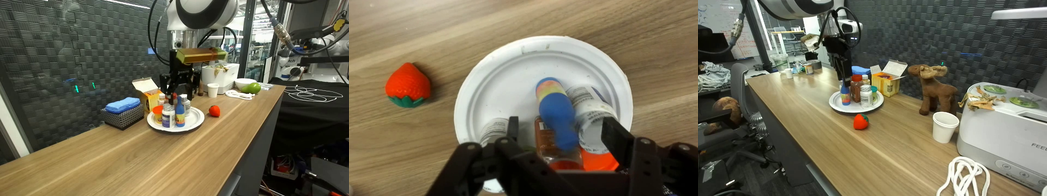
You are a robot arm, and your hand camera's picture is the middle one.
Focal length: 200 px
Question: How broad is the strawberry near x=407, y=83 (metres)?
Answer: about 0.04m

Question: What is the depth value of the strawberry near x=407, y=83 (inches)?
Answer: about 8in

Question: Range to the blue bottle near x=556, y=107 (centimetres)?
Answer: about 18cm

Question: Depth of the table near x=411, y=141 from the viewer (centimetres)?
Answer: about 28cm

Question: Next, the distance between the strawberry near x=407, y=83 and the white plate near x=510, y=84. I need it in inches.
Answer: about 4in

